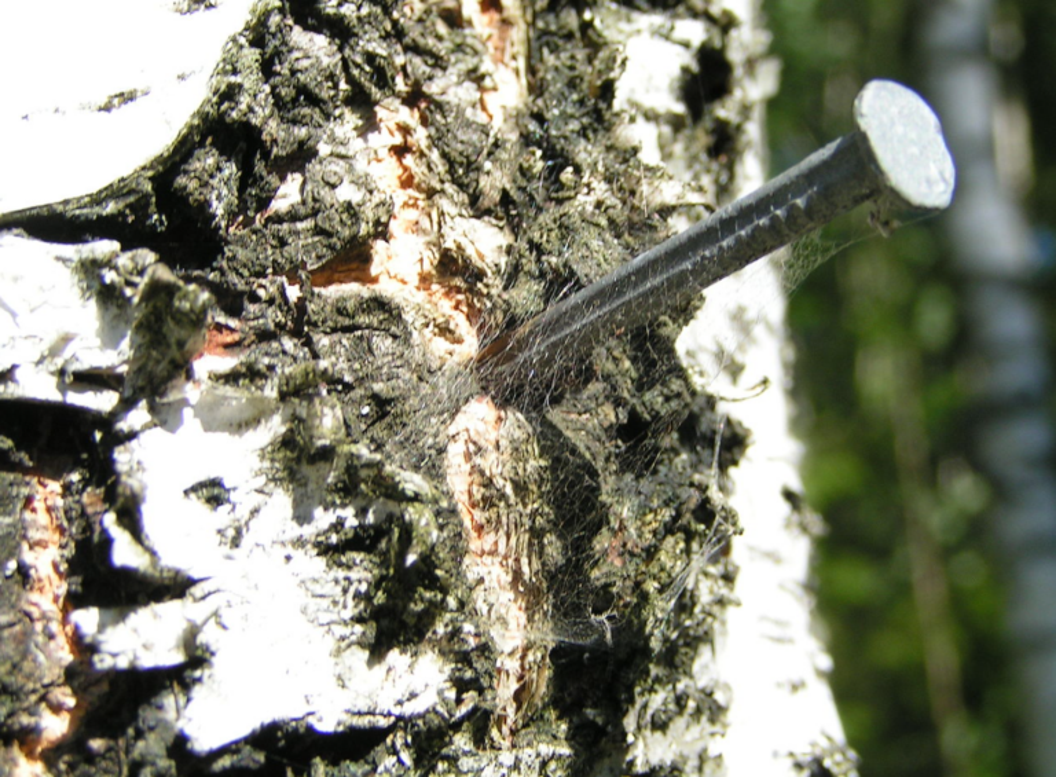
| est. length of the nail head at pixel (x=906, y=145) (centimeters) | 1.0 |
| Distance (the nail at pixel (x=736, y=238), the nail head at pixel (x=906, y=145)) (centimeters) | 1.4 |
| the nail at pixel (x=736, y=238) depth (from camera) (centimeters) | 9.7 |
